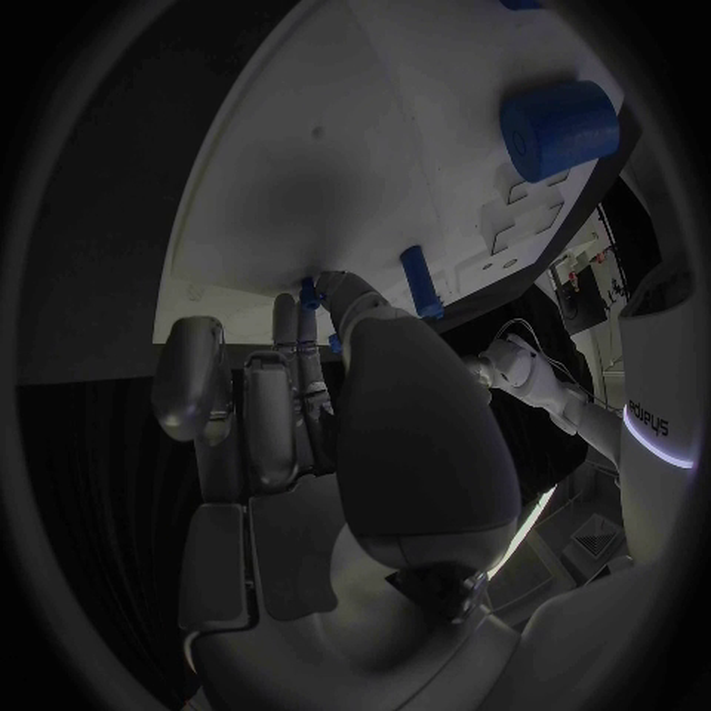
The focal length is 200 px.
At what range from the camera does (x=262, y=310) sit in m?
0.16

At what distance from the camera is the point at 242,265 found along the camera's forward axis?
0.289 feet

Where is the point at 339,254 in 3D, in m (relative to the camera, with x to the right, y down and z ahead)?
(-0.006, -0.046, 0.107)

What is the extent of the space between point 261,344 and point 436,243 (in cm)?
20.7

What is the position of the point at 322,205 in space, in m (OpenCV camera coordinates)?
(-0.012, -0.051, 0.075)

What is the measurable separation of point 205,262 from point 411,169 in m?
0.10

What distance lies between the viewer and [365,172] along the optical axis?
0.221 ft

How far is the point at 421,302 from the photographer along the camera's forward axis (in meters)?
0.12

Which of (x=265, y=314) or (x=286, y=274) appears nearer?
(x=286, y=274)

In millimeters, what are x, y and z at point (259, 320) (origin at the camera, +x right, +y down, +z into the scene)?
(-85, -26, 174)

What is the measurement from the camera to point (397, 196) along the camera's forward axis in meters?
0.08

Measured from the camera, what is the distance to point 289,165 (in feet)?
0.18

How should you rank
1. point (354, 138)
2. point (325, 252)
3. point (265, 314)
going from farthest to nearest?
point (265, 314) > point (325, 252) > point (354, 138)

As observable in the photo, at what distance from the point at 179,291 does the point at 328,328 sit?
0.592 ft

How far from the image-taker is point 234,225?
0.221 feet

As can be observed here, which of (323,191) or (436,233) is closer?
(323,191)

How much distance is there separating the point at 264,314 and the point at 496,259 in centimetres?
25.7

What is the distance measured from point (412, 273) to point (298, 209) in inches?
3.09

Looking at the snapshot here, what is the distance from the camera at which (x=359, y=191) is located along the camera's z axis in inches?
2.93

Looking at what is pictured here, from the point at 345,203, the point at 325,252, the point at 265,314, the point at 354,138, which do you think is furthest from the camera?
the point at 265,314

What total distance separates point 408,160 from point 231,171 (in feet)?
0.23

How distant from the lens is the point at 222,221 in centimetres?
6.3
